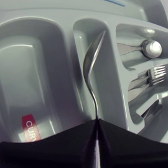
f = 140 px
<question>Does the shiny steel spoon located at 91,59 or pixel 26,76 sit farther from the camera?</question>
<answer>It would be pixel 26,76.</answer>
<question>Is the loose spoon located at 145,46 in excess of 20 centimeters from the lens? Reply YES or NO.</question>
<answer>YES</answer>
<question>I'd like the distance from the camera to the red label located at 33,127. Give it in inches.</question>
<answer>Depth: 4.7 inches.</answer>
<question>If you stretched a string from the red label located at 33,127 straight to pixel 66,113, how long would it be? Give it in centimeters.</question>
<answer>Roughly 3.4 centimeters in a straight line.</answer>
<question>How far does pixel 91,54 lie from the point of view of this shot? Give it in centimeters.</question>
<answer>9.6 centimeters from the camera.</answer>
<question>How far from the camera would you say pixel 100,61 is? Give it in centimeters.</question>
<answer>It's 14.4 centimeters away.</answer>
